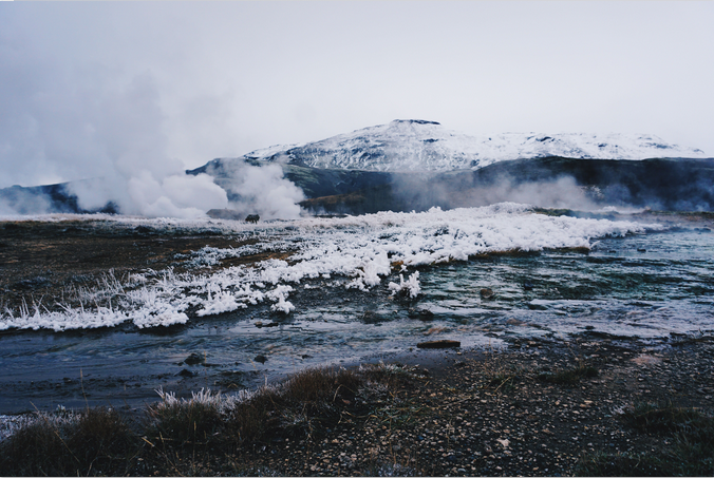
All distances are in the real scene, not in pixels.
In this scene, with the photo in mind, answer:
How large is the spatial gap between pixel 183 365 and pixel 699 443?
6446mm

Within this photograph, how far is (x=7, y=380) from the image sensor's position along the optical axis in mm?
4930

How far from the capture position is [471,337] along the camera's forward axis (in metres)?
5.84

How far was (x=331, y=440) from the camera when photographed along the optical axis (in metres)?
3.14

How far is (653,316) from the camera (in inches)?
251

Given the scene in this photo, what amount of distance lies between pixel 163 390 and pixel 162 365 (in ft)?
3.01

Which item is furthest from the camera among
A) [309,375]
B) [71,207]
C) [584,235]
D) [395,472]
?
[71,207]

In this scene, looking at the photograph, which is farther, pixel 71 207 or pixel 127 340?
pixel 71 207

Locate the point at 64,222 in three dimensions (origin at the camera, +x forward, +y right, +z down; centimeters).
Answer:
(2961, -2833, -164)

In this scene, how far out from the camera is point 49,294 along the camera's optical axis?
8898 mm

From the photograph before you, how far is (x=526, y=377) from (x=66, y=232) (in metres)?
32.5

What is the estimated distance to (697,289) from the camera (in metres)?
8.07

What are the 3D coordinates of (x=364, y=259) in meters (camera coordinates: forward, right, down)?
(12.16, 0.32, 0.80)

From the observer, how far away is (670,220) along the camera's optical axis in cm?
2258

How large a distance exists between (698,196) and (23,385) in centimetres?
5054

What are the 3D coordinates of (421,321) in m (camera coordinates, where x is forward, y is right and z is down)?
(6.84, 1.45, 1.85)

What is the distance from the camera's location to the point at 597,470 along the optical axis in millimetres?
2488

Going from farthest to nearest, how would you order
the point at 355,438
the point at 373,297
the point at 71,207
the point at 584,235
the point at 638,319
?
the point at 71,207, the point at 584,235, the point at 373,297, the point at 638,319, the point at 355,438

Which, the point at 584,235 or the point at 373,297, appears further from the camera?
the point at 584,235

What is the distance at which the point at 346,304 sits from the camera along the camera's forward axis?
318 inches

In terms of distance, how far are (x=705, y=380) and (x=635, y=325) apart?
2.39 meters

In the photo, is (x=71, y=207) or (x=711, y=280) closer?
(x=711, y=280)

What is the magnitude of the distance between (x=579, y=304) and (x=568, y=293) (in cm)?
92
